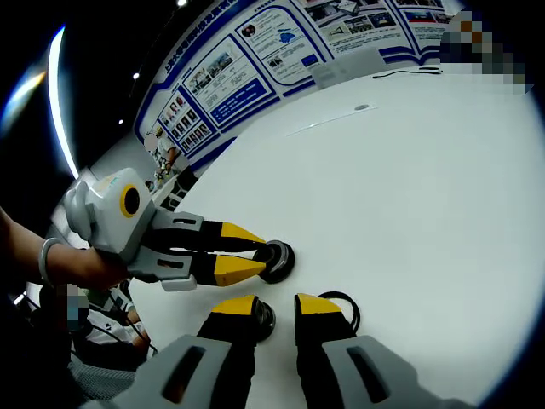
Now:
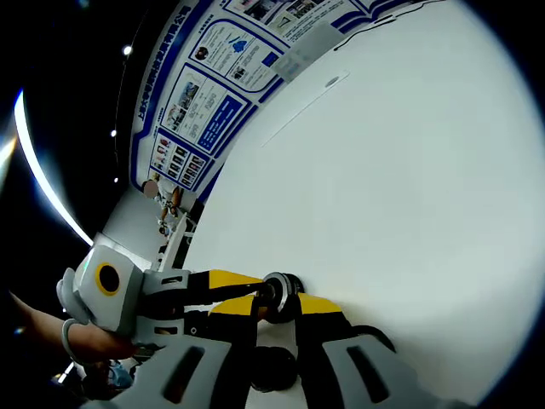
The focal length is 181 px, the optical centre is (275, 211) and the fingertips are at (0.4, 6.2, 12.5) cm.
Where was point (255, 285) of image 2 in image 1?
[259, 244]
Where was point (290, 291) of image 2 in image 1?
[286, 259]
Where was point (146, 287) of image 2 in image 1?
[156, 222]
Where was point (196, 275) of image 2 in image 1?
[209, 222]
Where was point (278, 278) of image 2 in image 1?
[279, 245]
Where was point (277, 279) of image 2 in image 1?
[278, 246]
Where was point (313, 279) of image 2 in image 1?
[306, 257]
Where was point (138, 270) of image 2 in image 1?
[152, 204]
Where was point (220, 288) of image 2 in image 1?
[230, 237]
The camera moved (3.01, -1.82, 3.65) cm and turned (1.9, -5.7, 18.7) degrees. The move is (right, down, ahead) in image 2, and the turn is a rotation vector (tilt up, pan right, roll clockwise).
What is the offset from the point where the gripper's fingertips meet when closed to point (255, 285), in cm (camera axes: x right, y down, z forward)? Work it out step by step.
In image 1: (259, 244)
Lens distortion: small
Corrected for the turn = (259, 244) rotated by (-1.9, 5.7, -18.7) degrees = (289, 251)
Parallax in x = 289 - 255 = 34 px
Pixels from centre = 289 - 275 = 14 px
Depth = (focal length × move right - pixels from centre × move ahead) / parallax = (181 × 3.01 - 14 × 3.65) / 34 = (544.81 - 51.1) / 34 = 493.71 / 34 = 14.5 cm
Right of the camera ≈ -1.7 cm
Down from the camera ≈ 6.3 cm
From the fingertips = (right, down, depth) - fingertips = (-1.7, 6.3, 14.5) - (0.4, 6.2, 12.5) = (-2.1, 0.1, 2.0) cm
Between the fingers? no
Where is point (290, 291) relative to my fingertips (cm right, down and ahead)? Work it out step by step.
In image 1: (286, 259)
Lens distortion: too large to triangulate
Estimated depth ≈ 12.6 cm
Right of the camera ≈ 1.1 cm
Down from the camera ≈ 6.1 cm
From the fingertips = (right, down, depth) - fingertips = (1.1, 6.1, 12.6) - (0.4, 6.2, 12.5) = (0.7, -0.1, 0.1) cm
Between the fingers? yes
